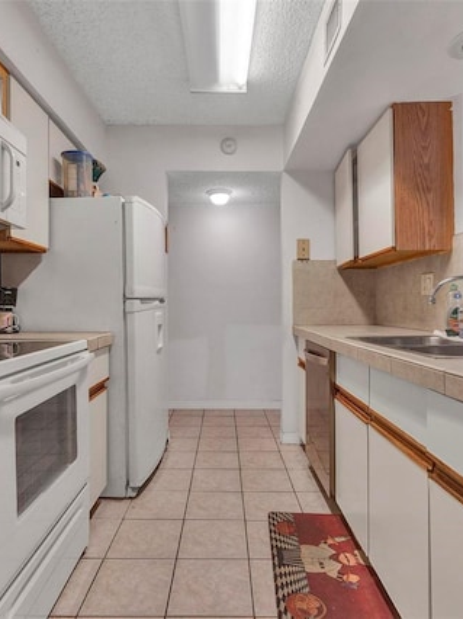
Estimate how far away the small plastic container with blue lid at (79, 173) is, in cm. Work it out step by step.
Endpoints: (75, 149), (77, 197)
True span: about 26.3 cm
Span in pixels = sqrt((77 - 75)^2 + (197 - 149)^2) = 48 px
Focal length: about 400 px
Distance = focal length * true span / span in pixels = 400 * 26.3 / 48 = 219.2 cm
